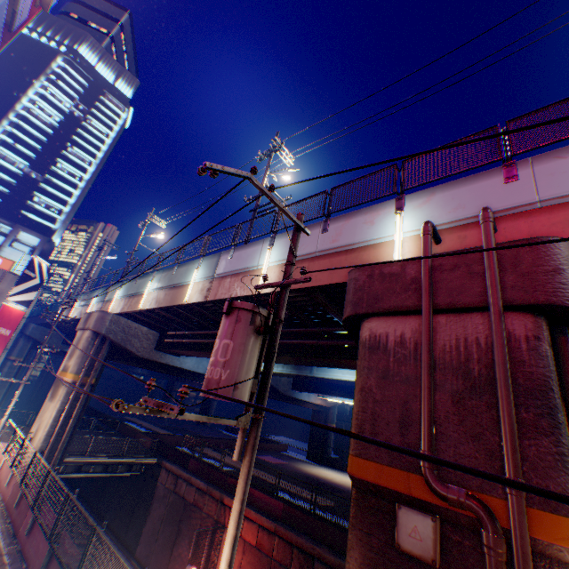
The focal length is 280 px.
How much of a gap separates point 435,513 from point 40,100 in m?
74.3

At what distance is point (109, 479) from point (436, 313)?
109 feet

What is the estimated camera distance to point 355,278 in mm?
7125

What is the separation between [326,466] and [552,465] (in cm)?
3752

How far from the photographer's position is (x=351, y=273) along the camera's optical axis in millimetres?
7320

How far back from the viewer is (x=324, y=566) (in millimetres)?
12805

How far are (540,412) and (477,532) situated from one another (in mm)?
1941

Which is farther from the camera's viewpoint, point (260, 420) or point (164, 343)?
point (164, 343)

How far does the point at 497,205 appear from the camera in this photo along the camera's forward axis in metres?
6.47

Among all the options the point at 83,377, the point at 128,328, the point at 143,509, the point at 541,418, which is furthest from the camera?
the point at 143,509

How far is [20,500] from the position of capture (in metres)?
10.7

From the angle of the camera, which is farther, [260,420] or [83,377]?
[83,377]

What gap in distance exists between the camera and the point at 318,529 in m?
13.8

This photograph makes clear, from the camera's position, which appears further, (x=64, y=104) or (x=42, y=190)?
(x=64, y=104)

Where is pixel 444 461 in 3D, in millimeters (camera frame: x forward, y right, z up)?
(1697, 957, -1058)

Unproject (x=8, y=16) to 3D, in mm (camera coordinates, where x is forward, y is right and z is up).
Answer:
(17750, -17223, 16724)

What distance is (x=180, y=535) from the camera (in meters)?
18.5

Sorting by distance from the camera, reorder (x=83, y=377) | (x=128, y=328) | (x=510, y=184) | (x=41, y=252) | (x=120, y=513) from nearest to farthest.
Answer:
(x=510, y=184)
(x=83, y=377)
(x=128, y=328)
(x=120, y=513)
(x=41, y=252)

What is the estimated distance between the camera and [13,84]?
47.9 m

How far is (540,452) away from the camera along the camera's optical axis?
3986mm

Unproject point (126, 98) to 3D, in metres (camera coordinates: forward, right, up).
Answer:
(62.34, -34.58, 40.82)

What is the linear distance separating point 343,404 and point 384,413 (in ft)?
158

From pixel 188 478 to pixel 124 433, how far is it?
1265 centimetres
